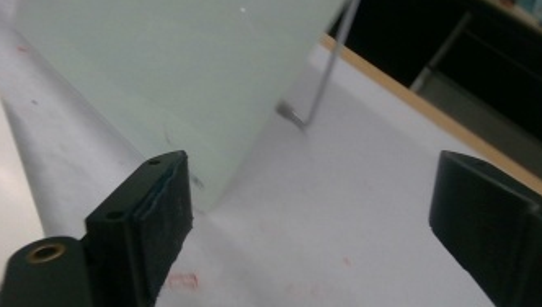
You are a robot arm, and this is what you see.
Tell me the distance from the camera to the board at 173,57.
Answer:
The board at 173,57 sits about 20.7 cm away.
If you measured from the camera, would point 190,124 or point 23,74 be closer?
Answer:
Point 190,124 is nearer.
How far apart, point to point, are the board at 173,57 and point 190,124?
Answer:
Best guess: 3.9 cm.
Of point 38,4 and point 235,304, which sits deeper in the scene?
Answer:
The farther one is point 38,4.
